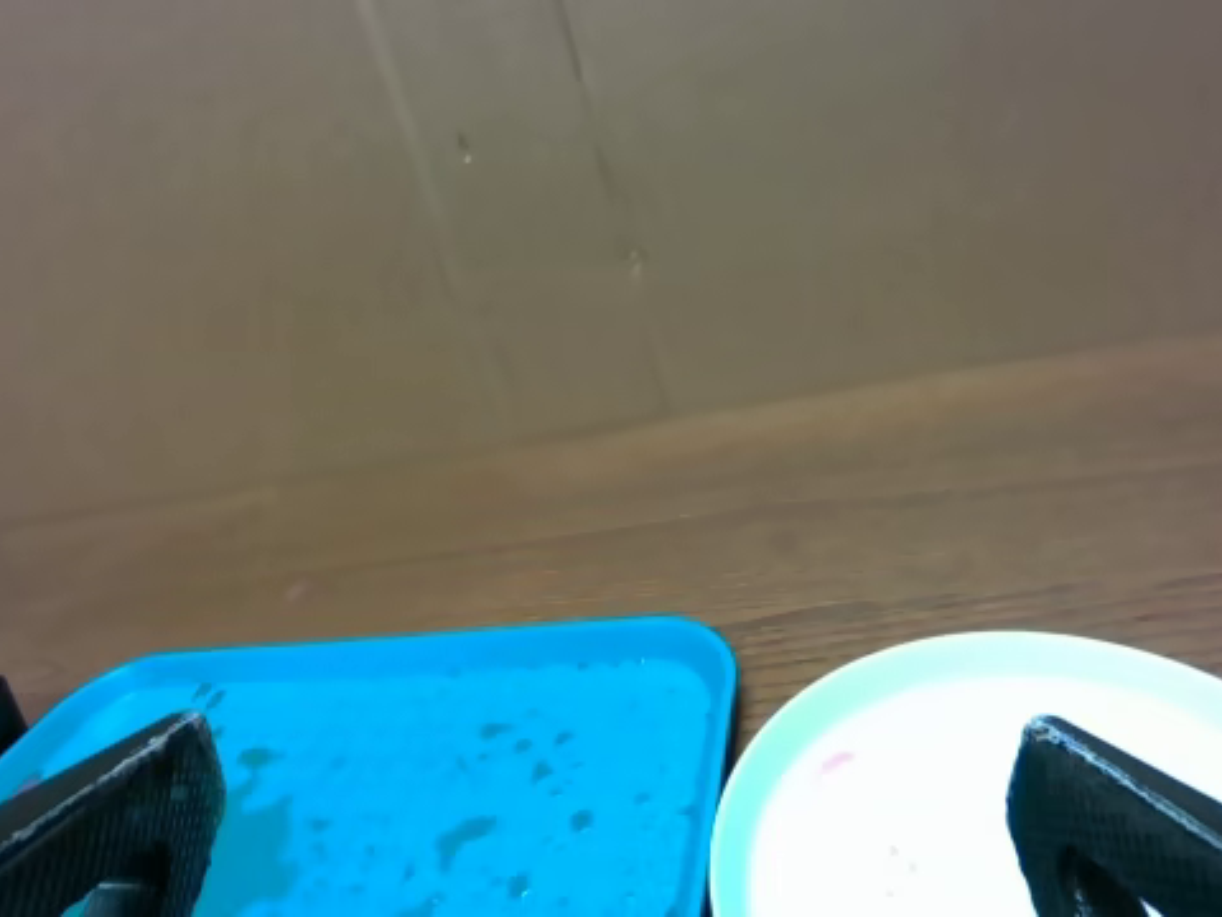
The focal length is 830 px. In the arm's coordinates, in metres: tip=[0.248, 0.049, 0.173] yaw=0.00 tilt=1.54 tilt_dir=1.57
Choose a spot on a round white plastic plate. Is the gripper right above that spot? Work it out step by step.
Round white plastic plate: pixel (859, 824)
Where the gripper would land: below the picture
Error right in the picture ≈ 0.036 m
Error up in the picture ≈ 0.126 m
Picture right, in the arm's axes = (cos(yaw), sin(yaw)) = (cos(0.00), sin(0.00)) = (1.000, 0.000)
Picture up, in the arm's axes = (-sin(yaw), cos(yaw)) = (0.000, 1.000)
Move = error right × picture right + error up × picture up = 0.036 × (1.000, 0.000) + 0.126 × (0.000, 1.000) = (0.036, 0.126) m
Target = tip + move = (0.248, 0.049) + (0.036, 0.126) = (0.284, 0.175) m
Length of the move = √(0.036² + 0.126²) = 0.131 m
Lined up (within 0.02 m)? 0.131 ≥ 0.02, so no
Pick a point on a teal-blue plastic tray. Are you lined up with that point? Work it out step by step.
Teal-blue plastic tray: pixel (474, 773)
Where the gripper would land: below the picture
Error right in the picture ≈ -0.118 m
Error up in the picture ≈ 0.197 m
Picture right, in the arm's axes = (cos(yaw), sin(yaw)) = (cos(0.00), sin(0.00)) = (1.000, 0.000)
Picture up, in the arm's axes = (-sin(yaw), cos(yaw)) = (0.000, 1.000)
Move = error right × picture right + error up × picture up = -0.118 × (1.000, 0.000) + 0.197 × (0.000, 1.000) = (-0.118, 0.197) m
Target = tip + move = (0.248, 0.049) + (-0.118, 0.197) = (0.130, 0.246) m
Length of the move = √((-0.118)² + 0.197²) = 0.230 m
Lined up (within 0.02 m)? 0.230 ≥ 0.02, so no
